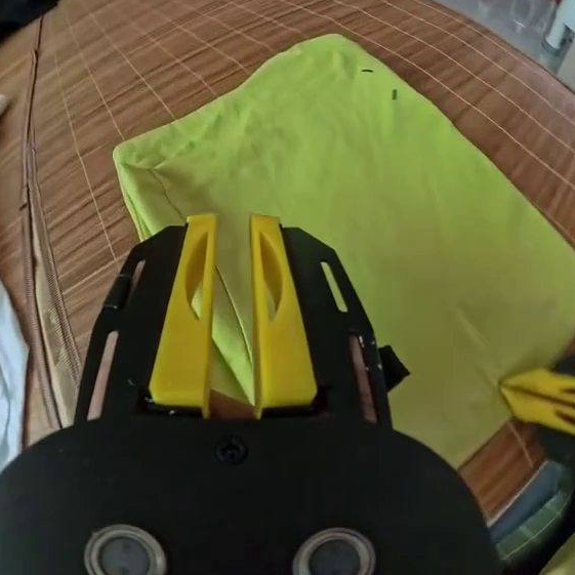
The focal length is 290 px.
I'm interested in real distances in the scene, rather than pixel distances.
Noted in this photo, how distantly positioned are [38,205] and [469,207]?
475mm

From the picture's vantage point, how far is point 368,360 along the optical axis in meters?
0.080

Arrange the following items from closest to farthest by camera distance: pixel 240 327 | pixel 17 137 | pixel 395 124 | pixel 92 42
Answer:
1. pixel 240 327
2. pixel 395 124
3. pixel 17 137
4. pixel 92 42

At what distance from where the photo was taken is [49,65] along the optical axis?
0.361 meters

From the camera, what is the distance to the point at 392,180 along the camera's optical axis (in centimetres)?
23.9

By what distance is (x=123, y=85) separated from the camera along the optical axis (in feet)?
1.027

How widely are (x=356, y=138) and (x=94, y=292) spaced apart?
293 millimetres

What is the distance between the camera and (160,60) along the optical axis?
324 millimetres

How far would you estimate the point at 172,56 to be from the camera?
1.066 feet

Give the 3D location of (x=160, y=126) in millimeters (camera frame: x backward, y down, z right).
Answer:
(-285, -190, -149)

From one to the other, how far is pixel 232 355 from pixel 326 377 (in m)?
0.147

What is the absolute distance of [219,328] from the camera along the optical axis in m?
0.215

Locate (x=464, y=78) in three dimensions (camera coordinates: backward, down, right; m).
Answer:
(-0.290, -0.257, 0.259)

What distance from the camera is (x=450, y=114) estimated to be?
10.80 inches

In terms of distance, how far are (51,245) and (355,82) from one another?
0.394 m

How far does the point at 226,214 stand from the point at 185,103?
186 mm

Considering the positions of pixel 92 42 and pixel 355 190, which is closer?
pixel 355 190

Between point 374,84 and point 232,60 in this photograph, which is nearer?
point 374,84

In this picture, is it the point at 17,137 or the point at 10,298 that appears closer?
the point at 10,298

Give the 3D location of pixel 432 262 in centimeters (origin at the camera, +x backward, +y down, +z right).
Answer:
(-21.7, -1.5, 11.4)

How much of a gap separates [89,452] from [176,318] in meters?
0.042

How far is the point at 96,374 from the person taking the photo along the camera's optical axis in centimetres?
6.2

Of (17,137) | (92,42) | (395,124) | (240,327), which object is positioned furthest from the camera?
(92,42)
